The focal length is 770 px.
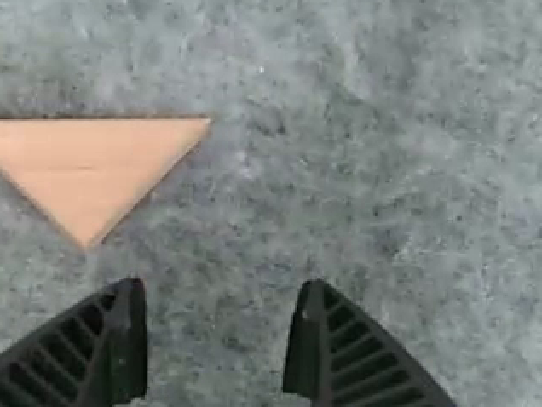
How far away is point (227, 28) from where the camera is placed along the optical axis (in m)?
0.162

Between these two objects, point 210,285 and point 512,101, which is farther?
point 512,101

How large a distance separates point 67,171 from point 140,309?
33 mm

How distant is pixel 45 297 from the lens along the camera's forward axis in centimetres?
14.5

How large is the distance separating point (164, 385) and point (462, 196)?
74mm

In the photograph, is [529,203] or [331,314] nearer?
[331,314]

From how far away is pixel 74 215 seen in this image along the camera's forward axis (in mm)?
141

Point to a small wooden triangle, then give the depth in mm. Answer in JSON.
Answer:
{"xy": [82, 167], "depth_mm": 142}

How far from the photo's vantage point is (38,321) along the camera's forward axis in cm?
14.4

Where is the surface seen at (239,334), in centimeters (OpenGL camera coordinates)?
(-0.6, -2.6, -15.3)

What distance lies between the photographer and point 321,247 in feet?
0.527

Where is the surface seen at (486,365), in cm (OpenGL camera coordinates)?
(4.4, -3.3, -16.7)

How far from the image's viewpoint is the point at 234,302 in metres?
0.154

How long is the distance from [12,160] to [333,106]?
0.067 meters

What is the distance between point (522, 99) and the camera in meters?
0.177

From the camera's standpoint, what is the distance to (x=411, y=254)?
16.6 centimetres

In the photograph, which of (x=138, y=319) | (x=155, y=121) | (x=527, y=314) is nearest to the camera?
(x=138, y=319)

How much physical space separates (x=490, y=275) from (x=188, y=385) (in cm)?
6.8
